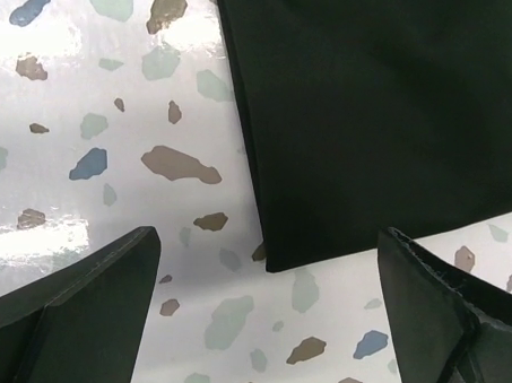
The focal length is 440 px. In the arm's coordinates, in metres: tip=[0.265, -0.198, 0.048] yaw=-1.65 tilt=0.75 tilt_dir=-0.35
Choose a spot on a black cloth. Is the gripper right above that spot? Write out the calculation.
Black cloth: pixel (435, 44)
Spot straight below the gripper: (248, 212)
Gap right in the image ≈ 0.079 m
Gap up in the image ≈ 0.070 m
Image right, in the arm's axes = (cos(yaw), sin(yaw)) = (cos(-1.65), sin(-1.65)) = (-0.079, -0.997)
Image up, in the arm's axes = (-sin(yaw), cos(yaw)) = (0.997, -0.079)
Move = gap right · image right + gap up · image up = 0.079 · (-0.079, -0.997) + 0.070 · (0.997, -0.079) = (0.064, -0.084) m
Goal = tip + move = (0.265, -0.198) + (0.064, -0.084) = (0.329, -0.282) m
Distance to move = √(0.064² + (-0.084)²) = 0.106 m
Lined up (within 0.02 m)? 0.106 ≥ 0.02, so no
